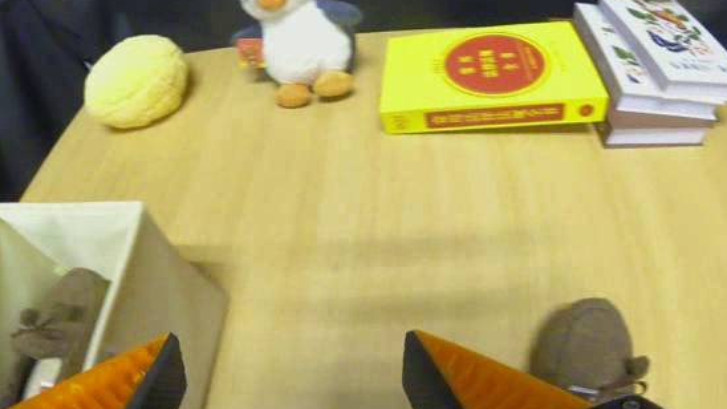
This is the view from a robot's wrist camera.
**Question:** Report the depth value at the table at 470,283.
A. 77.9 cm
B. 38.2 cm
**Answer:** B.

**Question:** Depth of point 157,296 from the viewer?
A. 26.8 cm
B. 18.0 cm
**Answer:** A.

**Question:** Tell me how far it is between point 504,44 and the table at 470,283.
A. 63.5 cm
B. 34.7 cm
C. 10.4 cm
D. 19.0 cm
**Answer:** B.

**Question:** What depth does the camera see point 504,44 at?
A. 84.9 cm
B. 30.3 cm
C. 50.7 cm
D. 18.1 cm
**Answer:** C.

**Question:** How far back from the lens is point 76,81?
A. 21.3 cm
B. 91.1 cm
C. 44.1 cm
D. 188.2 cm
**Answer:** B.

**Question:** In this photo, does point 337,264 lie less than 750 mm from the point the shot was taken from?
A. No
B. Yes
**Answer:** B.

